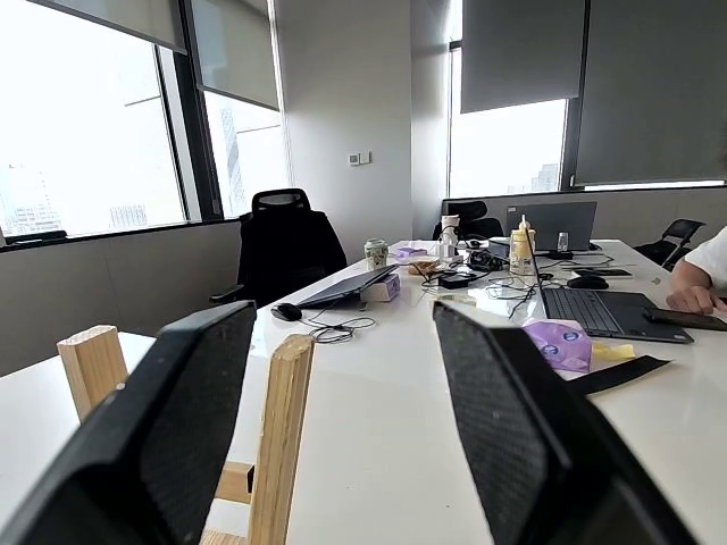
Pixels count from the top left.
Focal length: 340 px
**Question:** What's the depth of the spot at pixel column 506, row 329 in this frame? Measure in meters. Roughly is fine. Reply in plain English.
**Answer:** Relative to the camera, the spot at pixel column 506, row 329 sits at a depth of 0.07 m.

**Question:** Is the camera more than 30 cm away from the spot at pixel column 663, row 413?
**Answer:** yes

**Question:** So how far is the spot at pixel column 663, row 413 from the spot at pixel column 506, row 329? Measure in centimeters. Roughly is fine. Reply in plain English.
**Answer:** A string stretched from the spot at pixel column 663, row 413 to the spot at pixel column 506, row 329 would measure 56 cm.

